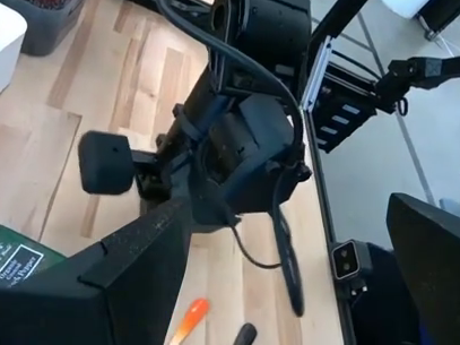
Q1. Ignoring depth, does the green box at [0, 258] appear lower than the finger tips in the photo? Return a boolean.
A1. true

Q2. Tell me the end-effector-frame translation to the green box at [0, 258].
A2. 22.4 cm left, then 13.5 cm down, then 15.2 cm forward

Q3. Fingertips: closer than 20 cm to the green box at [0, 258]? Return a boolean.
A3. false

